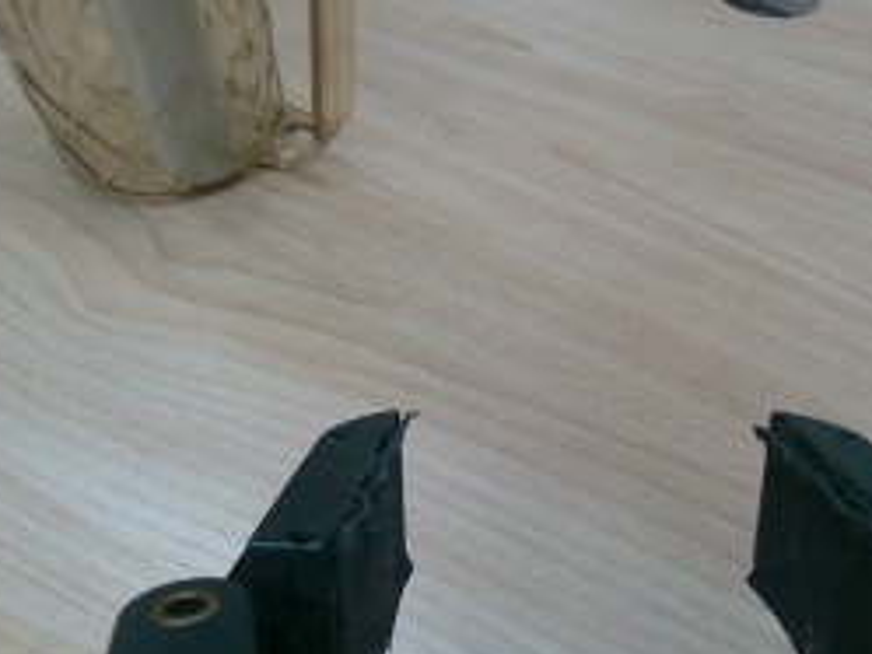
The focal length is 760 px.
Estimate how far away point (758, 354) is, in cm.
20.9
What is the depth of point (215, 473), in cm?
17.8
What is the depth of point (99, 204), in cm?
22.9
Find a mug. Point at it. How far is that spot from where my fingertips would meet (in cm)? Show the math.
Where the fingertips would meet: at (577, 463), depth ≈ 11.2 cm
Mug: at (148, 78), depth ≈ 20.3 cm
Ahead = object depth − fingertip depth = 20.3 − 11.2 = 9.1 cm
Right of the fingertips ≈ -10.7 cm
Down from the fingertips ≈ -9.8 cm
Distance = √(ahead² + right² + down²) = √(9.1² + (-10.7)² + (-9.8)²) = 17.1 cm
